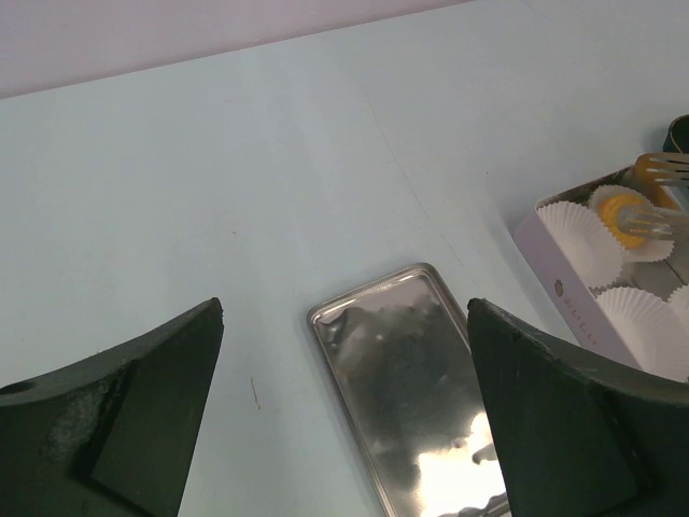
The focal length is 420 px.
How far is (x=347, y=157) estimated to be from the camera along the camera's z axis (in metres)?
0.426

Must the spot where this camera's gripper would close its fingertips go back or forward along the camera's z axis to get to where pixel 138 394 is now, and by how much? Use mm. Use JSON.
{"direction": "back", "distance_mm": 58}

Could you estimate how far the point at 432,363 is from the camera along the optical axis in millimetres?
340

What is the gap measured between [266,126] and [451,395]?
0.319 meters

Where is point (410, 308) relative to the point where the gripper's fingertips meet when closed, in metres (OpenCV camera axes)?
(0.055, 0.022, 0.209)

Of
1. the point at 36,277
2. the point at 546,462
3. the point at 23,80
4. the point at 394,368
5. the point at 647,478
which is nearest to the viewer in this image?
the point at 647,478

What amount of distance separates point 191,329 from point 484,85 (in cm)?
45.4

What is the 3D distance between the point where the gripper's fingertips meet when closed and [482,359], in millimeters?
49

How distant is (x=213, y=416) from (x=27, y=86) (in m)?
0.422

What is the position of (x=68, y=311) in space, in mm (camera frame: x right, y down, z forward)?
(-241, 43, 359)

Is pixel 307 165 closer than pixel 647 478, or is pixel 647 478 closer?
pixel 647 478

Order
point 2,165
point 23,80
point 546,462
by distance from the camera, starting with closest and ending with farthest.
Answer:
point 546,462 → point 2,165 → point 23,80

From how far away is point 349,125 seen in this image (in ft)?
1.453

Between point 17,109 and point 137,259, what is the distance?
0.790 ft

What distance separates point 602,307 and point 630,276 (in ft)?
0.151

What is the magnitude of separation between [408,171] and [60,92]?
15.36 inches

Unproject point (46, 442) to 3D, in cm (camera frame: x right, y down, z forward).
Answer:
(-4.6, 2.8, 6.4)

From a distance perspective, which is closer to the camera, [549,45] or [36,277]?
[36,277]

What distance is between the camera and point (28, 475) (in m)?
0.062

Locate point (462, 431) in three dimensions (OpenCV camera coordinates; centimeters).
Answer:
(8.7, 12.9, 31.9)

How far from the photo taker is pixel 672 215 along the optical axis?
35.0 cm

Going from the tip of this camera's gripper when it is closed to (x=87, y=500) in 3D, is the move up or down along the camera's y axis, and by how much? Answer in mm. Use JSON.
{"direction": "down", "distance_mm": 25}

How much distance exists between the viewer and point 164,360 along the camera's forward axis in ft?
0.339

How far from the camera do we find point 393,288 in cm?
36.6

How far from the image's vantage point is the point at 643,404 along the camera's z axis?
61 millimetres

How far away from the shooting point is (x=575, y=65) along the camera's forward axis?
1.576 feet
